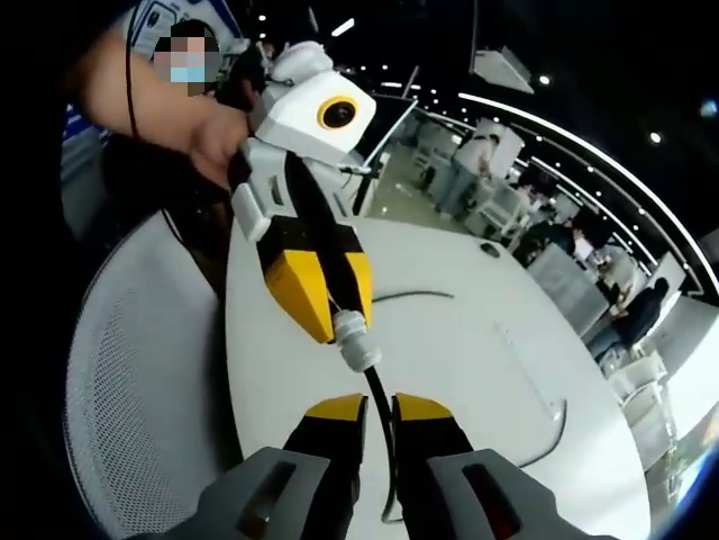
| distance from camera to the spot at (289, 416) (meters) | 0.243 |
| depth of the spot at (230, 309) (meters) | 0.320 |
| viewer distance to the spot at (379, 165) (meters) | 0.739 |
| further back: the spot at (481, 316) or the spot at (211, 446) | spot at (481, 316) |
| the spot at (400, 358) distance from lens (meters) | 0.375 |
